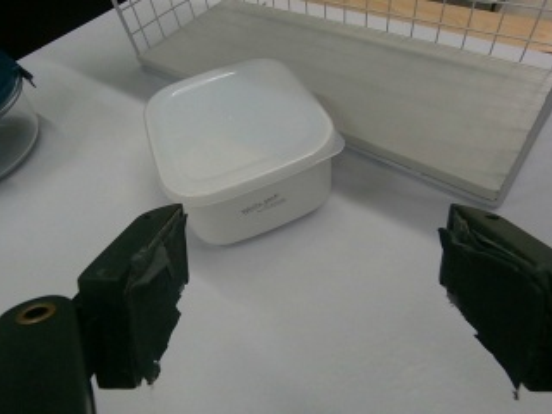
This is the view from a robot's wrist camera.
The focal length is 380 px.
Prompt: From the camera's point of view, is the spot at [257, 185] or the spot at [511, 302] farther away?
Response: The spot at [257, 185].

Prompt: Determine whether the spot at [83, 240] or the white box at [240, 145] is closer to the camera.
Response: The white box at [240, 145].

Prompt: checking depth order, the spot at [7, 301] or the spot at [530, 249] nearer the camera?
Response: The spot at [530, 249].

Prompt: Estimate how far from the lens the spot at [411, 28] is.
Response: 37.7 cm.

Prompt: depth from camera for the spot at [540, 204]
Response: 24.9 cm.

